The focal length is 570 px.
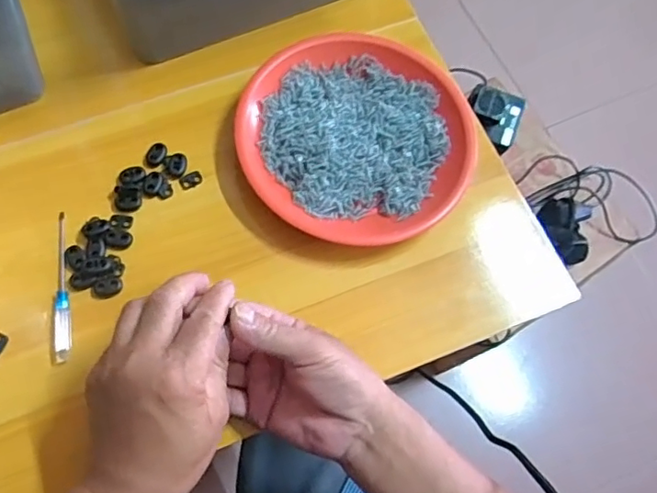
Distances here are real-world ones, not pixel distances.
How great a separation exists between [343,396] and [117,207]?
240 mm

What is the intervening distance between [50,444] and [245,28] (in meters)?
0.387

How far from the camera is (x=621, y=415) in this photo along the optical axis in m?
0.979

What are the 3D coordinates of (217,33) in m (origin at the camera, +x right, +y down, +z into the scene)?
(-0.100, -0.187, 0.504)

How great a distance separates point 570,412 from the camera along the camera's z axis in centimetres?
95.9

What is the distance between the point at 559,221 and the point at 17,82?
0.626m

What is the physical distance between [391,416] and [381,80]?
0.298 m

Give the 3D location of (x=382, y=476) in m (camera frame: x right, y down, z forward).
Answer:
(0.034, 0.149, 0.362)

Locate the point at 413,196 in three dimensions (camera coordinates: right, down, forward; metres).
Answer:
(0.068, -0.041, 0.480)

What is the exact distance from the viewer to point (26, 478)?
365 mm

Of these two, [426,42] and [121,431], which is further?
[426,42]

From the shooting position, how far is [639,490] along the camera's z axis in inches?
37.11

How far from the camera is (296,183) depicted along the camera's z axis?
0.475m

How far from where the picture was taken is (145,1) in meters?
0.430

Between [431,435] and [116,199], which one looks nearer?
[431,435]

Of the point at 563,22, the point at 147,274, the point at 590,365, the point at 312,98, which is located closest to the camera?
the point at 147,274

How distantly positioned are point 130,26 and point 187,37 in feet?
0.164

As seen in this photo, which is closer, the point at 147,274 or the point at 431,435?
the point at 431,435

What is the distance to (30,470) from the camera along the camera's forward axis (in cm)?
36.8

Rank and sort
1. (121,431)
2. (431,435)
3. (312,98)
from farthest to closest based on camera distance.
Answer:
1. (312,98)
2. (431,435)
3. (121,431)

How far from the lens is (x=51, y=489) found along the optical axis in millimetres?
369

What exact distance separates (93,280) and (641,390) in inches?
36.69

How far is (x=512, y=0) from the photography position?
6.639 ft
